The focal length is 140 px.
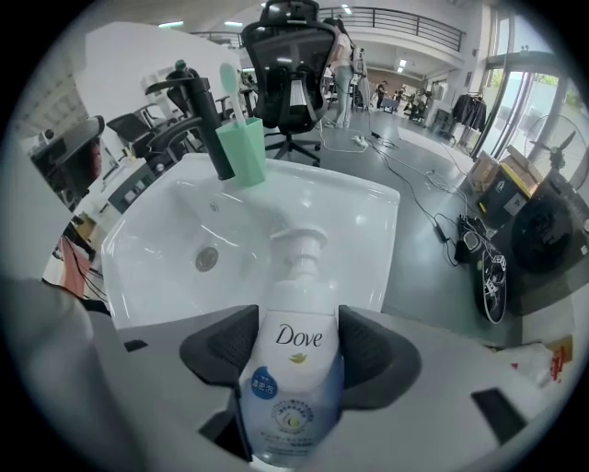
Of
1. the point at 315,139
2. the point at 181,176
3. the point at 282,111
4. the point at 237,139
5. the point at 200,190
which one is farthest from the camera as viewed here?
the point at 315,139

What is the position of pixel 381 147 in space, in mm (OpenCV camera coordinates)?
(1093, -1187, 1468)

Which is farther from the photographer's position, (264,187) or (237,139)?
(264,187)

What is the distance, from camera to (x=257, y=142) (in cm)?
16.9

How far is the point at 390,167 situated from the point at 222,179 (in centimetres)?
158.1

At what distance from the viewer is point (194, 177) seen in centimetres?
28.9

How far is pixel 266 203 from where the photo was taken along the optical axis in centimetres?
20.9

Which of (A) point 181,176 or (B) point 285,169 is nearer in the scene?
(B) point 285,169

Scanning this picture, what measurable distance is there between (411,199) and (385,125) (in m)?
2.53

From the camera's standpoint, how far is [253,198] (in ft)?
0.70

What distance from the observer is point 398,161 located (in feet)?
4.19

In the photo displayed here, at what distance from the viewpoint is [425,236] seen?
76.7cm

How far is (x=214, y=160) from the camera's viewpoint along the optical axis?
0.695 feet

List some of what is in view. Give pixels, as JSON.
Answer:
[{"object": "toothbrush", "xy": [231, 83]}, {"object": "drain", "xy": [206, 259]}]

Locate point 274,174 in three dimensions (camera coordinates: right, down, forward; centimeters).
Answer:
(-4.0, -11.2, 23.1)

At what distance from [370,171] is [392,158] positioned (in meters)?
0.56

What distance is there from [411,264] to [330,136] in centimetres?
176.8

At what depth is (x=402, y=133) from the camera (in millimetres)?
1986
